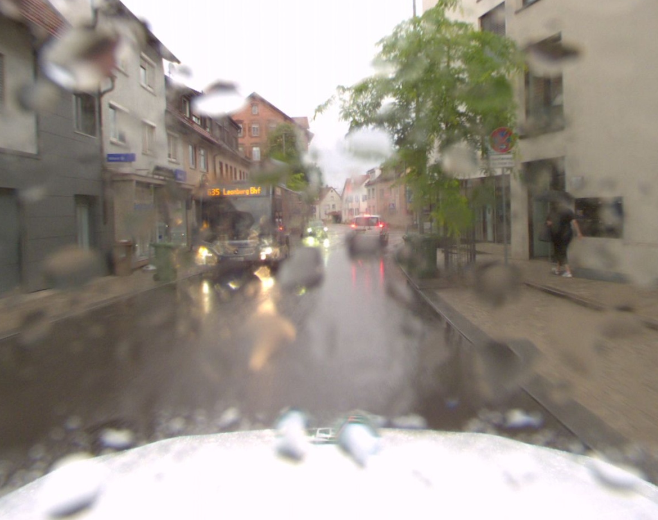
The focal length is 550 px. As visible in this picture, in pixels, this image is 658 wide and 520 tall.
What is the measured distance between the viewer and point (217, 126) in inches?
1494

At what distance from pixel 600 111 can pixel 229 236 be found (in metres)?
10.9

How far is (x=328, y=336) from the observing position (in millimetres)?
7333

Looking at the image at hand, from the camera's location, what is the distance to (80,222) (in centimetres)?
1520

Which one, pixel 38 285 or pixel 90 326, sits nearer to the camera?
pixel 38 285

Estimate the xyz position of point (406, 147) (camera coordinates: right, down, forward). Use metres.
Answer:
(1.85, -2.68, 12.96)

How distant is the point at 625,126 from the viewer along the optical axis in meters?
11.8

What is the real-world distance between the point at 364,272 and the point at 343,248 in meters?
2.20

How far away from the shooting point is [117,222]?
56.5ft

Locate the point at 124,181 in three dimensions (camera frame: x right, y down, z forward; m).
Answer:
(-6.52, -2.49, 17.13)

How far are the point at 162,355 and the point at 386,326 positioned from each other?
10.5ft

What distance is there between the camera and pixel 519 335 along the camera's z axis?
7.04m

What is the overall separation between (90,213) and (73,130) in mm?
2600

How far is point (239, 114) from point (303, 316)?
6259cm

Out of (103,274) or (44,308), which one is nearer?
(44,308)

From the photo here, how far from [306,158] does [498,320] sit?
56.2m

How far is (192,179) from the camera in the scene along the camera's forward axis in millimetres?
28146

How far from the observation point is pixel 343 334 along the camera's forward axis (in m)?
7.52

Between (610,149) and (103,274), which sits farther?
(103,274)

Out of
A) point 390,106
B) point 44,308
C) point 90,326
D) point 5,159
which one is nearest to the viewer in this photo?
point 44,308

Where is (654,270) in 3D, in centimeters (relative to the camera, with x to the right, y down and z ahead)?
(670, 20, 1138)

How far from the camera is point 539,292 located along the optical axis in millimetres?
10725

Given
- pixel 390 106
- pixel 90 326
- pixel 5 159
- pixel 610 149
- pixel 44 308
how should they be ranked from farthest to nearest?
pixel 90 326
pixel 390 106
pixel 610 149
pixel 5 159
pixel 44 308
